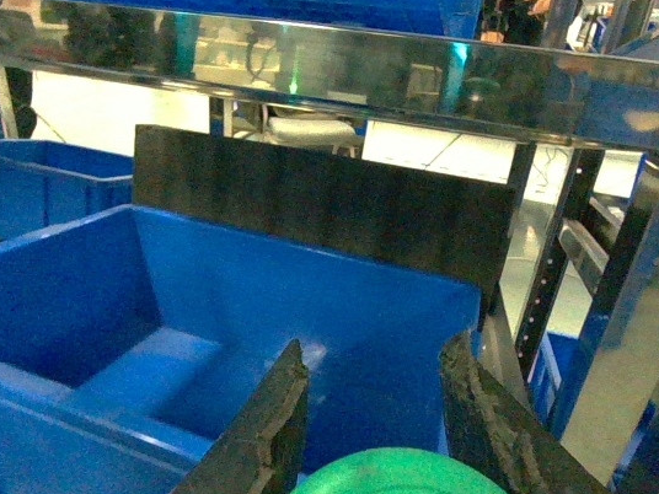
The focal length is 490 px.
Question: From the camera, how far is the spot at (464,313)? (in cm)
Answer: 53.5 centimetres.

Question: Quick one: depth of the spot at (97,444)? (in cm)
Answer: 29.5 centimetres.

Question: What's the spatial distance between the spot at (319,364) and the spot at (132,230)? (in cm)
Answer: 30.2 centimetres.

